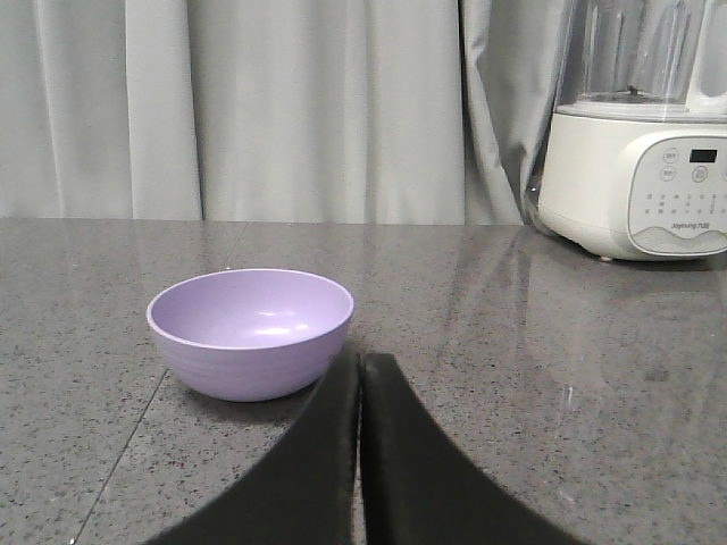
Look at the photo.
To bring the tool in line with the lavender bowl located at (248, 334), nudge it left.
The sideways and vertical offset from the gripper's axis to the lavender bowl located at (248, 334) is 8 cm left and 14 cm down.
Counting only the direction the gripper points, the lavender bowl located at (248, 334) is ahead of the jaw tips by 28 cm.
